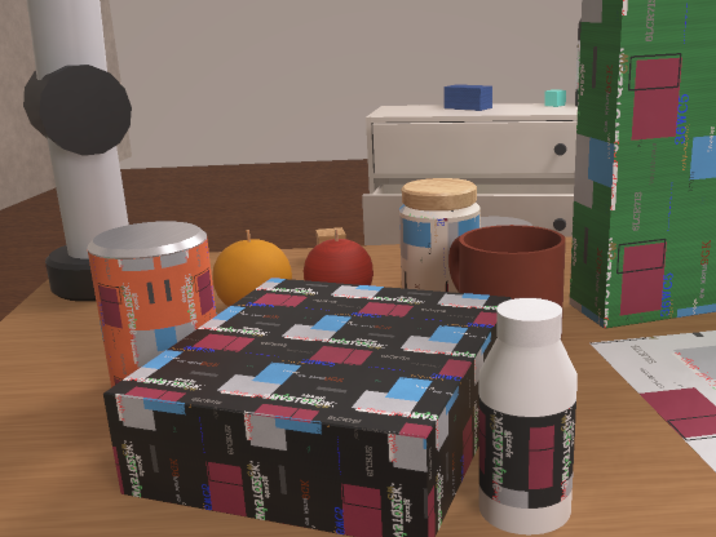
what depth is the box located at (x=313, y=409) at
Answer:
~39.8 cm
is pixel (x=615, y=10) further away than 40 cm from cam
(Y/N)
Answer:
Y
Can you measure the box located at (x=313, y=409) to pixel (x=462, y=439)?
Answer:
~8.7 cm
